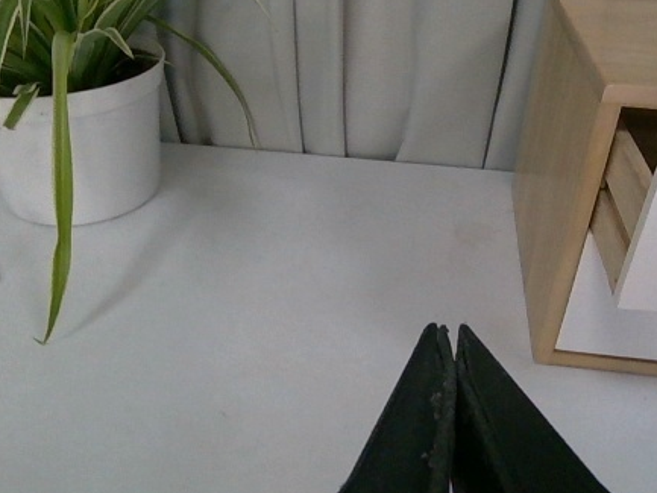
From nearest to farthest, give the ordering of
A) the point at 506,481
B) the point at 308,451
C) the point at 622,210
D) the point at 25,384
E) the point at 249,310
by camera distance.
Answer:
the point at 506,481
the point at 622,210
the point at 308,451
the point at 25,384
the point at 249,310

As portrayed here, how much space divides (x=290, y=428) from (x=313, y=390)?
1.33 inches

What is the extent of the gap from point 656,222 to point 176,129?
1.841 feet

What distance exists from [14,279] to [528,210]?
430 mm

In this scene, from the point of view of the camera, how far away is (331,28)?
58.4 centimetres

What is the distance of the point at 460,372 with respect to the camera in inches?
3.26

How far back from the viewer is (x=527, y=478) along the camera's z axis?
0.212 ft

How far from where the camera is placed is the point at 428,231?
56.7cm

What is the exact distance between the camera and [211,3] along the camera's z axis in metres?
0.601

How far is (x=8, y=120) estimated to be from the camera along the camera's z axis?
0.439 metres

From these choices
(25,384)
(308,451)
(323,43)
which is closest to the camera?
(308,451)

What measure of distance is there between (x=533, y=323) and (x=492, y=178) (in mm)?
250

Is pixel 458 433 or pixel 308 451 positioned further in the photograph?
pixel 308 451

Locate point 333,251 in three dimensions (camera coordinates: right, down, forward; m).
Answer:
(0.005, 0.004, 0.545)

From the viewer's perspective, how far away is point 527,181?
0.533m

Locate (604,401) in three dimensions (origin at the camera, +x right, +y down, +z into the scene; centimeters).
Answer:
(18.7, 10.5, 39.6)

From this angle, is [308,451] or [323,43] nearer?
[308,451]

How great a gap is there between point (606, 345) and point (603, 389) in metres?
0.031

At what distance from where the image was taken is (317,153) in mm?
693

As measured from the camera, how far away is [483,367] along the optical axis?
0.083 m

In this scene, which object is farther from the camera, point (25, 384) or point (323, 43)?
point (323, 43)

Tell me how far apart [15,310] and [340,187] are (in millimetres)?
312

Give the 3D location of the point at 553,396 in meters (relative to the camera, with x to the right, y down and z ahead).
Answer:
(0.153, 0.102, 0.401)
